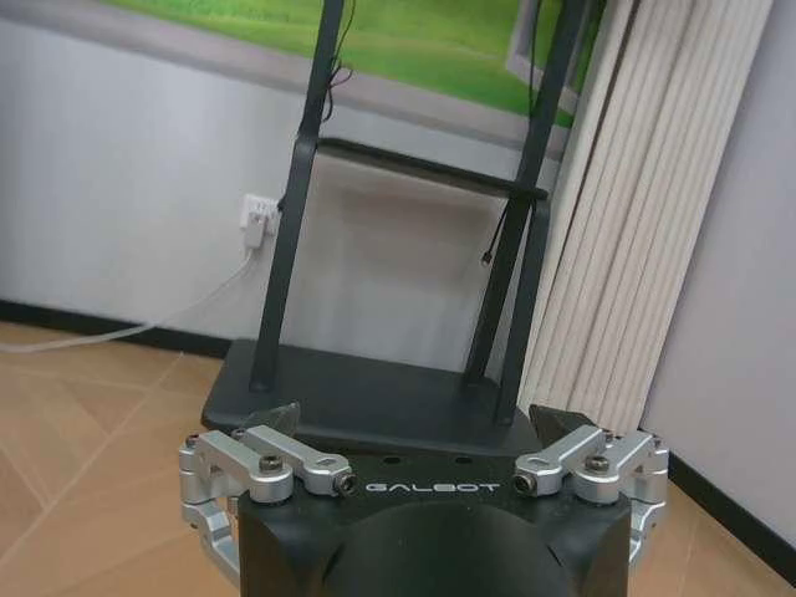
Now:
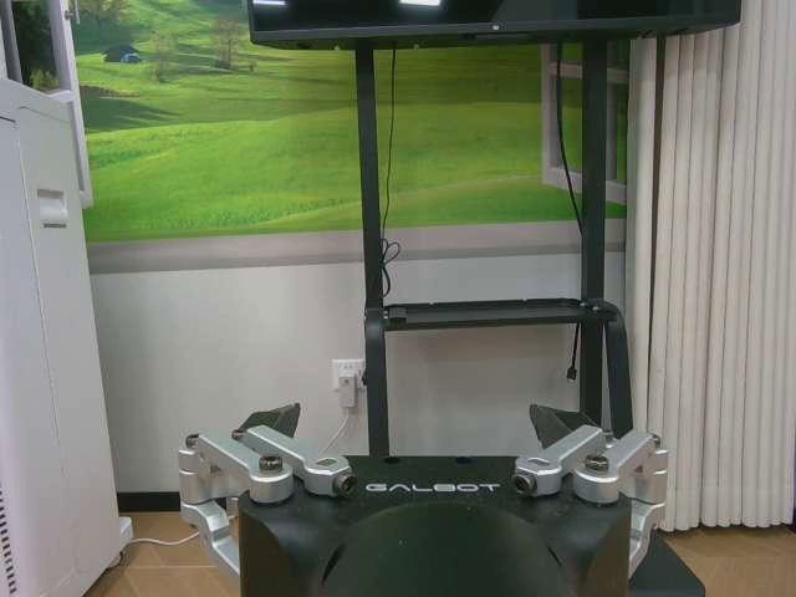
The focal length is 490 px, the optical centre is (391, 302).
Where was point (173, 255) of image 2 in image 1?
[81, 20]
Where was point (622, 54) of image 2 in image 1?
out of view
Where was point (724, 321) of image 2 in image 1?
[631, 241]
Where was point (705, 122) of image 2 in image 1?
[668, 43]
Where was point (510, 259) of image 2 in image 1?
[454, 137]
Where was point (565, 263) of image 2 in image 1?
[504, 156]
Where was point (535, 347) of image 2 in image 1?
[455, 234]
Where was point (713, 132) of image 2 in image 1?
[671, 55]
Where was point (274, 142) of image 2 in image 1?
out of view
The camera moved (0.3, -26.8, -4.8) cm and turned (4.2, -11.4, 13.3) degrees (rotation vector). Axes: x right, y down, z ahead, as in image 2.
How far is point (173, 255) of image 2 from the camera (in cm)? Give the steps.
In image 1: (81, 20)
Lens distortion: small
With the camera's turn undone = (81, 20) rotated by (-4.2, 11.4, -13.3) degrees = (167, 149)
Disparity in y = 149 - 255 = -106 px
Pixels from centre = 149 - 302 = -153 px
Depth = (focal length × move down - pixels from centre × move ahead) / disparity = (490 × (-26.8) - (-153) × (-4.8)) / (-106) = (-13132 - 734.4) / (-106) = -13866.4 / (-106) = 130.8 cm
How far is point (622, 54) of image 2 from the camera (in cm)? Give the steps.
In image 1: out of view, so can't triangulate
Depth ≈ 115.0 cm
